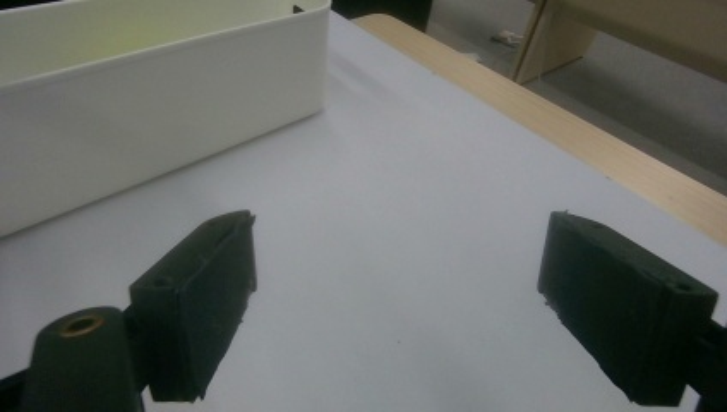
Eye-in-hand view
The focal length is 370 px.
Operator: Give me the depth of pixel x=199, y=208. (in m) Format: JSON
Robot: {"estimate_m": 0.261}
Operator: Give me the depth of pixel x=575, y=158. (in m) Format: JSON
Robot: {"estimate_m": 0.324}
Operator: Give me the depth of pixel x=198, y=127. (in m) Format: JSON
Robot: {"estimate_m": 0.268}
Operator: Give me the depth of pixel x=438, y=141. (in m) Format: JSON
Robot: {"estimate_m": 0.327}
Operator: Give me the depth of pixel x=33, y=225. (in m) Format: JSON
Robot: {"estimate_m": 0.242}
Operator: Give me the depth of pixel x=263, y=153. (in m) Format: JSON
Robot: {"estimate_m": 0.302}
